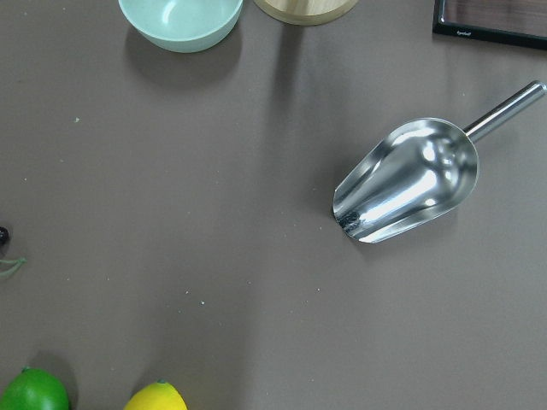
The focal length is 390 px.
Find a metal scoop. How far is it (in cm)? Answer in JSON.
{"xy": [410, 181], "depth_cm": 40.1}
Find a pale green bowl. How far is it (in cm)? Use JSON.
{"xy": [180, 20], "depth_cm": 46.3}
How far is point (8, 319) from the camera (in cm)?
39.8
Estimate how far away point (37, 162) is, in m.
0.432
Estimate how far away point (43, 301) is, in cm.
40.2
